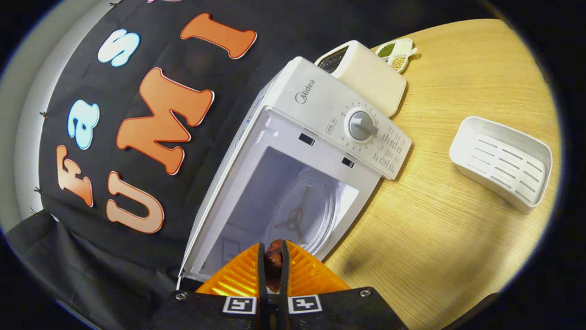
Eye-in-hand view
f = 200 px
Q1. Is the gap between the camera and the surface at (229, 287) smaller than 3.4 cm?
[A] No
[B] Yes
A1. A

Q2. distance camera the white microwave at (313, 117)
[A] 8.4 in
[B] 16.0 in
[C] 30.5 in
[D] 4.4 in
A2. A

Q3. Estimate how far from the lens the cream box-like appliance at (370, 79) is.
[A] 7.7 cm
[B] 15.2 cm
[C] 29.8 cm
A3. C

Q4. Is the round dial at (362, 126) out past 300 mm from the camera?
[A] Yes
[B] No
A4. B

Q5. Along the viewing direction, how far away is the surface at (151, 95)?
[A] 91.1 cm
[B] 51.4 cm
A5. B

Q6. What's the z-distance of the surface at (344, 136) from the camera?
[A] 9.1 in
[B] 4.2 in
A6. A

